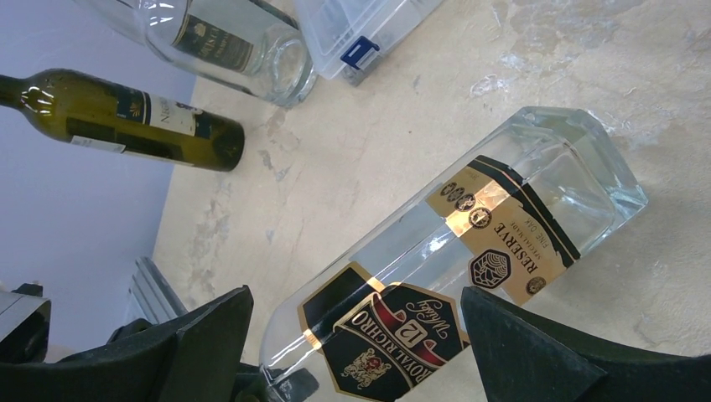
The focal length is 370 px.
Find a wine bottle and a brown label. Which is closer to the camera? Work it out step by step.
Wine bottle: at (92, 113), depth ≈ 36.1 cm
Brown label: at (490, 205), depth ≈ 14.1 cm
Depths: 14.1 < 36.1
Answer: brown label
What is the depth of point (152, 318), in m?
0.61
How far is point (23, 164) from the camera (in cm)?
53.2
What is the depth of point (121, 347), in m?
0.08
